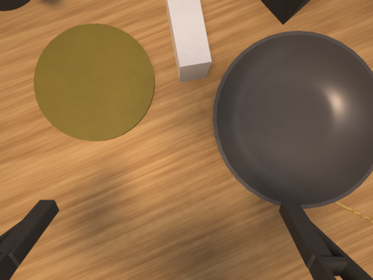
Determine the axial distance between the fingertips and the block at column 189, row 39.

about 99 mm

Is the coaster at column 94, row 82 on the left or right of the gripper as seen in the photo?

left

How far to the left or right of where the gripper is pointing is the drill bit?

right: 158 mm

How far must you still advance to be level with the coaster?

about 111 mm

